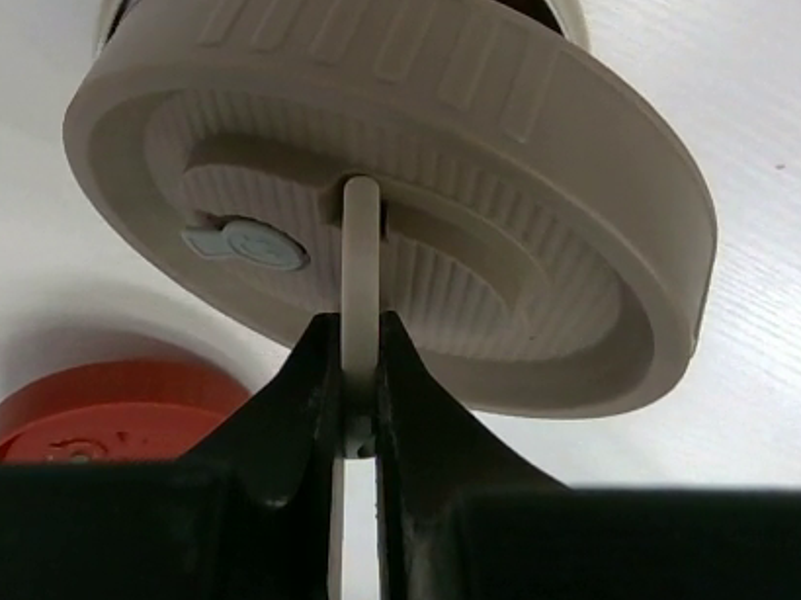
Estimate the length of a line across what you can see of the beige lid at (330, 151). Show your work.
Real size ≈ 9.6 cm
Edges: (91, 73), (707, 275)
Size in the image = √((707 - 91)² + (275 - 73)²) = 648 px
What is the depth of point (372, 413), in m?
0.09
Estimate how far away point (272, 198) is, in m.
0.13
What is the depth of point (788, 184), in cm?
23.3
